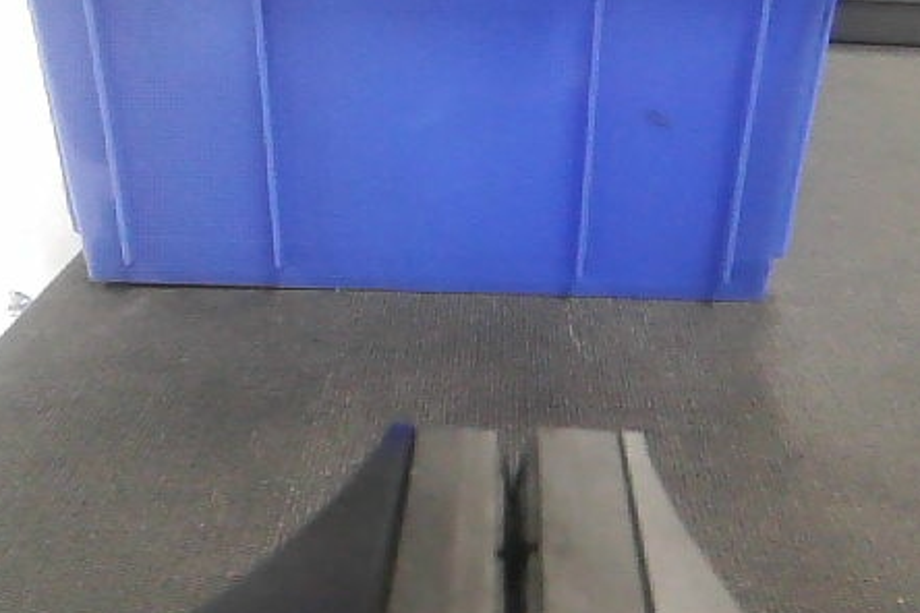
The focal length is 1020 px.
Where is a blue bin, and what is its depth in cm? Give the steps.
Position in the image: (342, 65)
Opposite edges: (41, 55), (818, 78)
Span in pixels = sqrt((818 - 41)**2 + (78 - 55)**2) = 777 px
Real span ~ 31.8 cm
Depth = focal length * real span / span in pixels = 1020 * 31.8 / 777 = 41.7 cm
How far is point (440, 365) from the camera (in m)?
0.414
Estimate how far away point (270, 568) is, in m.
0.088
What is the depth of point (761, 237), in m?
0.462
